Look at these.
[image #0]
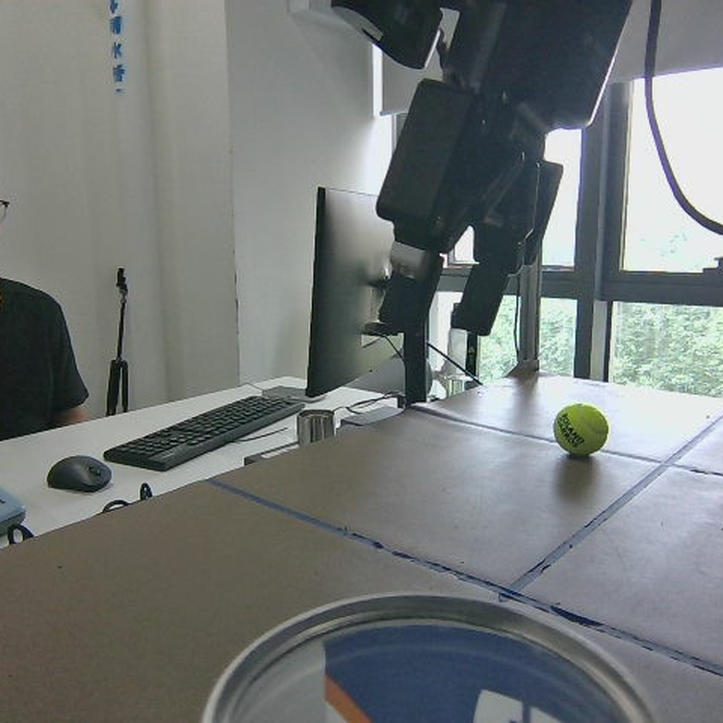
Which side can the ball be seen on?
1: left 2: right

2

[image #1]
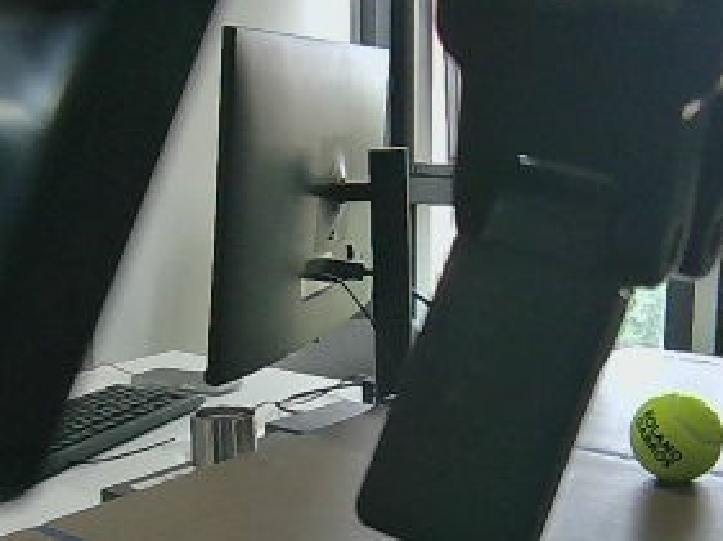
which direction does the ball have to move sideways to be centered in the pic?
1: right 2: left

2

